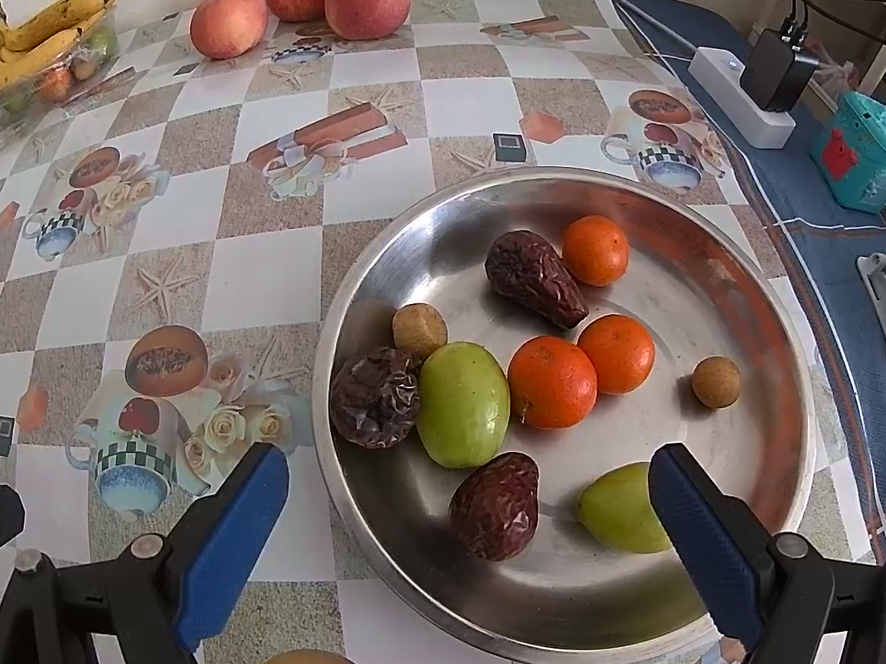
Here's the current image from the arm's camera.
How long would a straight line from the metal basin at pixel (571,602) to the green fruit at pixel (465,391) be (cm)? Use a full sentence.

The real-world distance between the metal basin at pixel (571,602) and the green fruit at pixel (465,391) is approximately 10 cm.

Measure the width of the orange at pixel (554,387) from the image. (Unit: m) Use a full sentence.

To fit around the orange at pixel (554,387), the fingers should spread 0.03 m.

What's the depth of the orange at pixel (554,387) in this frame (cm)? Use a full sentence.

The camera is separated from the orange at pixel (554,387) by 18 cm.

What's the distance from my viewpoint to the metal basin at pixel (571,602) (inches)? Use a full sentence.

Seen from the camera, the metal basin at pixel (571,602) lies at a depth of 6 in.

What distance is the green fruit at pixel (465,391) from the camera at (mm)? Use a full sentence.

The distance from the camera to the green fruit at pixel (465,391) is 171 mm.

